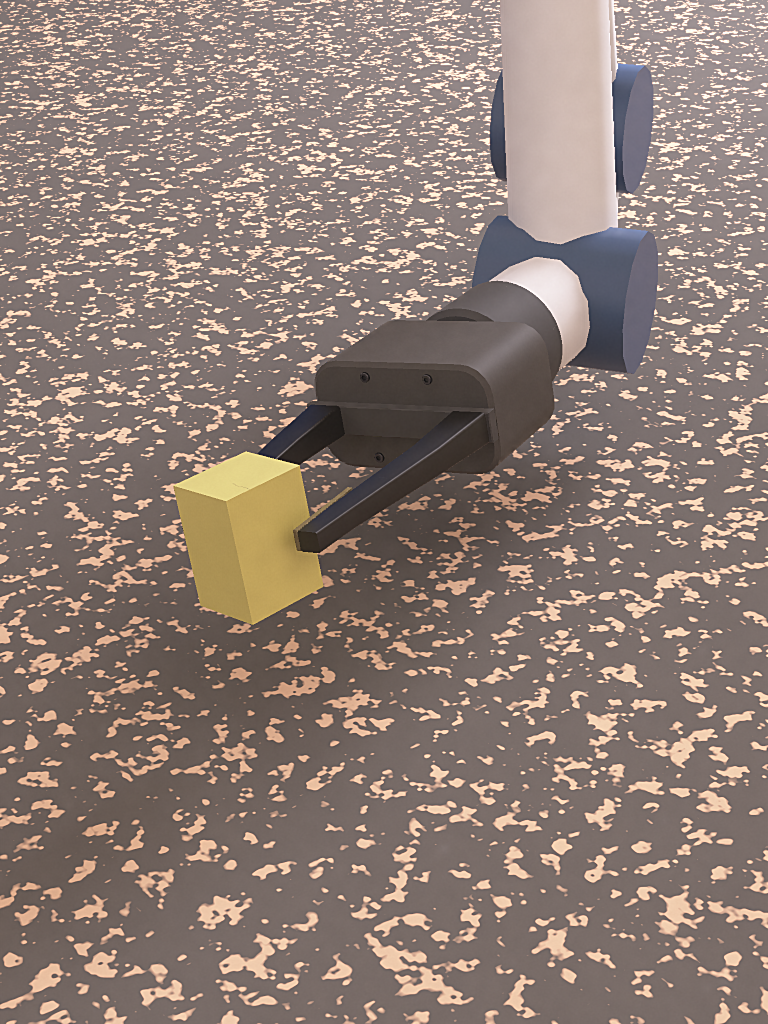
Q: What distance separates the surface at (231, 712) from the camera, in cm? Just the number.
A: 80.2
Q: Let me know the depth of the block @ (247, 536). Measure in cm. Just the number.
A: 74.3
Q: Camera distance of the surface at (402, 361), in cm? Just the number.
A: 85.7
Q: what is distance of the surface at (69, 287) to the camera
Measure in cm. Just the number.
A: 124.7
